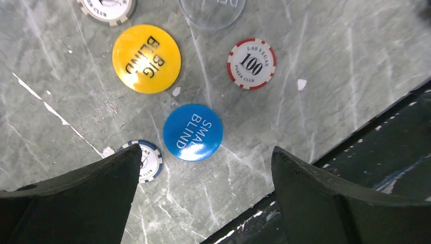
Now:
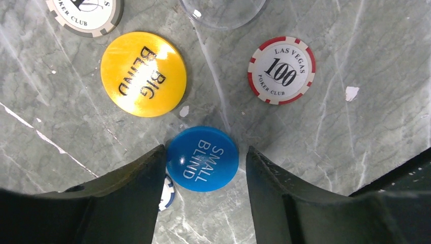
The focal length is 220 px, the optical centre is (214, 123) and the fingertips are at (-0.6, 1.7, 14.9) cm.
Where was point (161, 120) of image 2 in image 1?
[157, 98]
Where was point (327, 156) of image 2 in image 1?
[285, 134]
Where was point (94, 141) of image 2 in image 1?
[96, 114]
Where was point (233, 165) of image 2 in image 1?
[218, 137]
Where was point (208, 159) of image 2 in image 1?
[198, 131]
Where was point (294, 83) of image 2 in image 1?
[260, 73]
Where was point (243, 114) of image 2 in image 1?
[223, 96]
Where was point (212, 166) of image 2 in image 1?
[201, 138]
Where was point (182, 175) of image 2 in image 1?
[176, 145]
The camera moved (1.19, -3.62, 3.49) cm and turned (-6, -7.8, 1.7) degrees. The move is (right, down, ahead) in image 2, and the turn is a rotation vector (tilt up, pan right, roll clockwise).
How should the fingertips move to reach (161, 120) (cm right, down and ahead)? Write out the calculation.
Same point in image 1: (157, 98)
Lens distortion: small
Without the rotation = (157, 98) rotated by (6, 7.8, -1.7) degrees = (186, 76)
Parallax in y = 76 - 120 = -44 px
Pixels from centre = 76 - 123 = -47 px
Depth = (focal length * move down - pixels from centre * move ahead) / parallax = (220 * (-3.62) - (-47) * 3.49) / (-44) = (-796.4 - (-164.03)) / (-44) = -632.37 / (-44) = 14.4 cm
Right of the camera = (x - centre x) * depth / focal length = (161 - 214) * 14.4 / 220 = -3.5 cm
Down from the camera = (y - centre y) * depth / focal length = (120 - 123) * 14.4 / 220 = -0.2 cm
Offset = (right, down, depth) - fingertips = (-3.5, -0.2, 14.4) - (-0.6, 1.7, 14.9) = (-2.9, -1.9, -0.5) cm
If I closed now, would that point be between the fingertips? maybe
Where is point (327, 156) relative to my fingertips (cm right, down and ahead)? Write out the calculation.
Same point in image 1: (285, 134)
Lens distortion: small
Without the rotation = (285, 134) rotated by (6, 7.8, -1.7) degrees = (320, 108)
Parallax in y = 108 - 156 = -48 px
Pixels from centre = 108 - 123 = -15 px
Depth = (focal length * move down - pixels from centre * move ahead) / parallax = (220 * (-3.62) - (-15) * 3.49) / (-48) = (-796.4 - (-52.35)) / (-48) = -744.05 / (-48) = 15.5 cm
Right of the camera = (x - centre x) * depth / focal length = (327 - 214) * 15.5 / 220 = 8.0 cm
Down from the camera = (y - centre y) * depth / focal length = (156 - 123) * 15.5 / 220 = 2.3 cm
Offset = (right, down, depth) - fingertips = (8.0, 2.3, 15.5) - (-0.6, 1.7, 14.9) = (8.6, 0.6, 0.6) cm
If I closed now, would that point be between the fingertips? no
